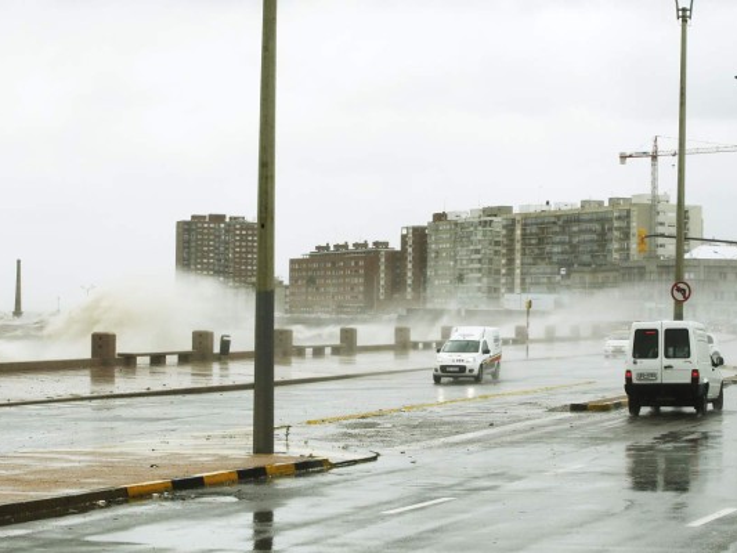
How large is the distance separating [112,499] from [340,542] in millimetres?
4205

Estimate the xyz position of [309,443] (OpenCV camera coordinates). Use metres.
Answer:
(-1.00, 2.81, 22.62)

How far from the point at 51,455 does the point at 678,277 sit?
2430 centimetres

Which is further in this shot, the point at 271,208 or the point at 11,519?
the point at 271,208

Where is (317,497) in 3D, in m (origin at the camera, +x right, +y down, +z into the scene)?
(-0.59, 2.55, 15.52)

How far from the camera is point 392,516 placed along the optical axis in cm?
1369

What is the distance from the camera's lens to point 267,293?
19.4 metres

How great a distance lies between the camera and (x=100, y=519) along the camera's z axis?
13.7 m

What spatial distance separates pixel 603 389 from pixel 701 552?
1172 inches

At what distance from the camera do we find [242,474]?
57.3 ft

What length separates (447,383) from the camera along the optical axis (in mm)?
45628

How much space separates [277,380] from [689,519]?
31554mm

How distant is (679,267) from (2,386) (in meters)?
19.6

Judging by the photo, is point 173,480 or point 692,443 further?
point 692,443

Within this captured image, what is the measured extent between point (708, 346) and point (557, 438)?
8545 millimetres

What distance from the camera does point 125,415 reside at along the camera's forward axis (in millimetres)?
29550

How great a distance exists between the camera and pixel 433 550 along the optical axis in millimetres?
11315

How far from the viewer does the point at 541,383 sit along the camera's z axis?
44.2 m

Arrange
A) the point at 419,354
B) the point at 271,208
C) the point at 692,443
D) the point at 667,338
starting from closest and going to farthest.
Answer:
the point at 271,208 → the point at 692,443 → the point at 667,338 → the point at 419,354

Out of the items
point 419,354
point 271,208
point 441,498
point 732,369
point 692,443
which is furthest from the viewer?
point 419,354

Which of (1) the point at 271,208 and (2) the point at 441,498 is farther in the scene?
(1) the point at 271,208

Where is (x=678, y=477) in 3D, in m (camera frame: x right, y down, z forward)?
(4.05, 2.63, 17.50)

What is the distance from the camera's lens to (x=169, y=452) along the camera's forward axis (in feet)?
65.8
